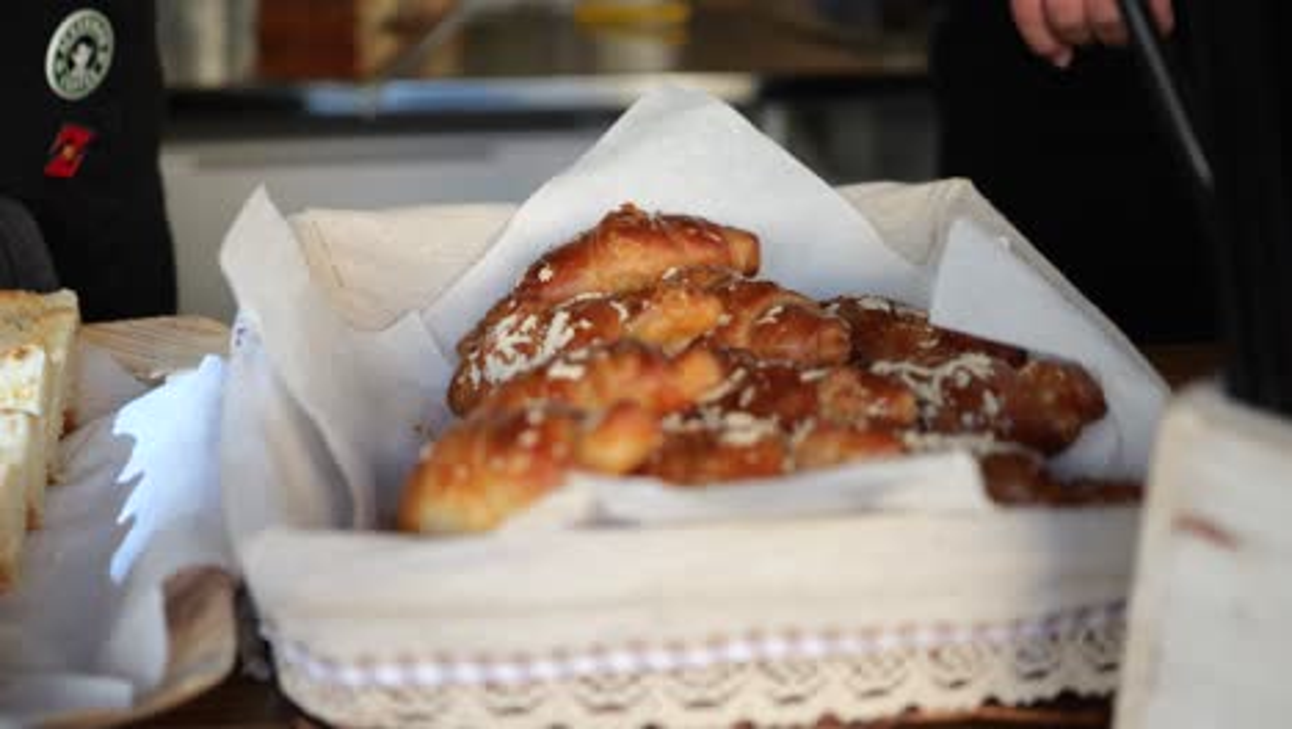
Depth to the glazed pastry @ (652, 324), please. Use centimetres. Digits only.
96.7
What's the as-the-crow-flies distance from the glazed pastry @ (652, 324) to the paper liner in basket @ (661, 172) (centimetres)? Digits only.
15.1
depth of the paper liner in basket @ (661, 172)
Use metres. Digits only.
1.102
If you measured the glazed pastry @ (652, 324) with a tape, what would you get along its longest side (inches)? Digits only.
5.7
